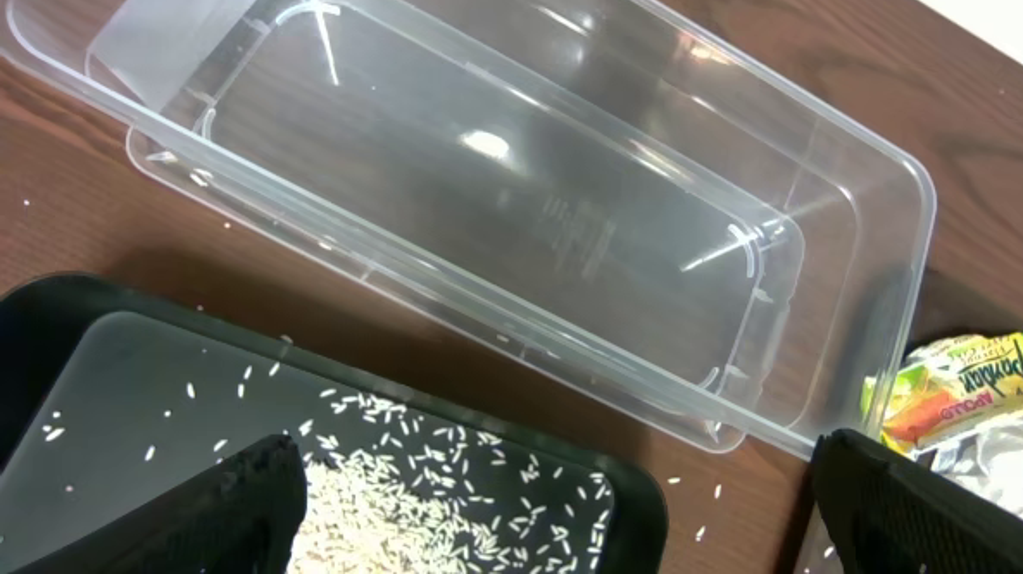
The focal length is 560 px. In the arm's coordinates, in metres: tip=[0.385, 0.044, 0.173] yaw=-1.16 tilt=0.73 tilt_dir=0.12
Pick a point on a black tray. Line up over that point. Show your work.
Black tray: pixel (52, 309)
Where the gripper would land: (459, 424)
Error right in the picture ≈ -0.162 m
Error up in the picture ≈ 0.044 m
Picture right, in the arm's axes = (cos(yaw), sin(yaw)) = (cos(-1.16), sin(-1.16)) = (0.399, -0.917)
Picture up, in the arm's axes = (-sin(yaw), cos(yaw)) = (0.917, 0.399)
Move = error right * picture right + error up * picture up = -0.162 * (0.399, -0.917) + 0.044 * (0.917, 0.399) = (-0.024, 0.166) m
Goal = tip + move = (0.385, 0.044) + (-0.024, 0.166) = (0.361, 0.210) m
Distance to move = sqrt((-0.024)^2 + 0.166^2) = 0.168 m
Lined up to begin with (within 0.02 m)? 0.168 >= 0.02, so no
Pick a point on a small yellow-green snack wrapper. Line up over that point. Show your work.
Small yellow-green snack wrapper: pixel (975, 381)
Where the gripper would land: (459, 424)
Error right in the picture ≈ 0.292 m
Error up in the picture ≈ 0.023 m
Picture right, in the arm's axes = (cos(yaw), sin(yaw)) = (cos(-1.16), sin(-1.16)) = (0.399, -0.917)
Picture up, in the arm's axes = (-sin(yaw), cos(yaw)) = (0.917, 0.399)
Move = error right * picture right + error up * picture up = 0.292 * (0.399, -0.917) + 0.023 * (0.917, 0.399) = (0.138, -0.259) m
Goal = tip + move = (0.385, 0.044) + (0.138, -0.259) = (0.523, -0.215) m
Distance to move = sqrt(0.138^2 + (-0.259)^2) = 0.293 m
Lined up to begin with (within 0.02 m)? 0.293 >= 0.02, so no
